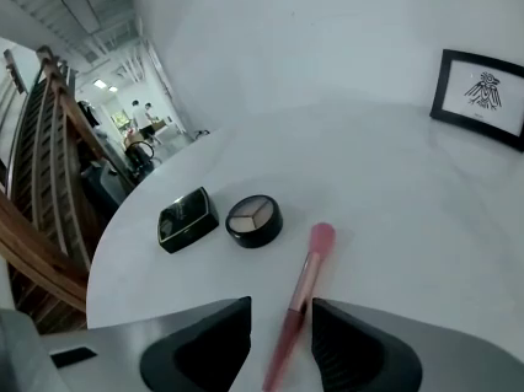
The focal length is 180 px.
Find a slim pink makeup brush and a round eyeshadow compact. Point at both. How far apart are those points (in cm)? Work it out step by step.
Slim pink makeup brush: at (322, 234), depth ≈ 13.9 cm
Round eyeshadow compact: at (254, 223), depth ≈ 15.3 cm
Gap in the image plane ≈ 5.5 cm
Depth gap = 15.3 − 13.9 = 1.4 cm
Distance = √(gap in the image plane² + depth gap²) = √(5.5² + 1.4²) = 5.7 cm
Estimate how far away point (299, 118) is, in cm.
34.1
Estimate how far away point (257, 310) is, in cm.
11.8
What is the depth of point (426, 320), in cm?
8.4
